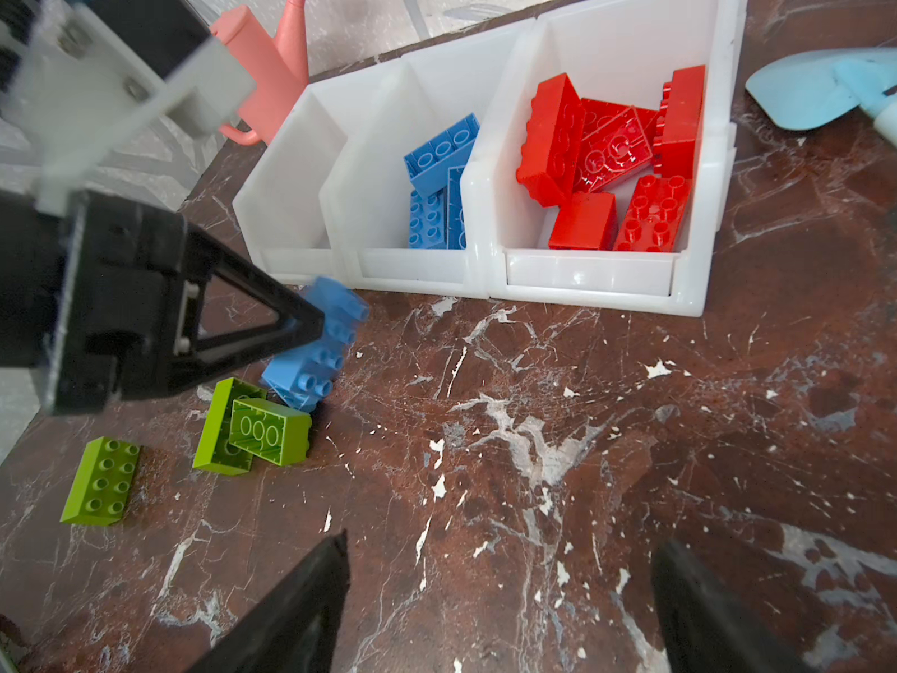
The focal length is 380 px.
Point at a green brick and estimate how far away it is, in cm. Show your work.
Position in the image: (270, 428)
Edge pixels: (261, 457), (277, 404)
Apparent span = √((277 − 261)² + (457 − 404)²) = 55 px
Physical span ≈ 3.8 cm
Depth = focal length × physical span ÷ apparent span = 380 × 3.8 ÷ 55 = 26.3 cm
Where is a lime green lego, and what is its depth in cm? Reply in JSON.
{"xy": [95, 506], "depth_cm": 31.4}
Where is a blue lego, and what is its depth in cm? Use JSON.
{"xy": [446, 152], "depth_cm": 27.4}
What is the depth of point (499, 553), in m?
0.201
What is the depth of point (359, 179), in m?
0.278
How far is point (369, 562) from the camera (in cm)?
22.6
